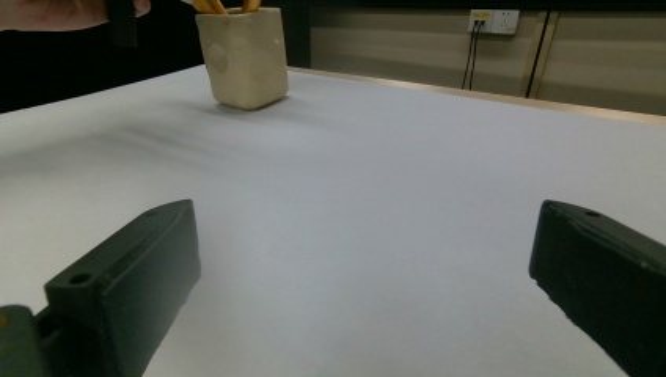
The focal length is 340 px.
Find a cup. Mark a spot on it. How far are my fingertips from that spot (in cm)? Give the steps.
Where the fingertips would meet: pixel (358, 207), depth ≈ 11.2 cm
Cup: pixel (242, 55), depth ≈ 38.4 cm
Ahead = object depth − fingertip depth = 38.4 − 11.2 = 27.2 cm
Right of the fingertips ≈ -10.9 cm
Down from the fingertips ≈ -15.5 cm
Straight-line distance = √(ahead² + right² + down²) = √(27.2² + (-10.9)² + (-15.5)²) = 33.1 cm
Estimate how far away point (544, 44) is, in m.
1.225
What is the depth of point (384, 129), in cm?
35.4
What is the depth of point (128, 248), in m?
0.065
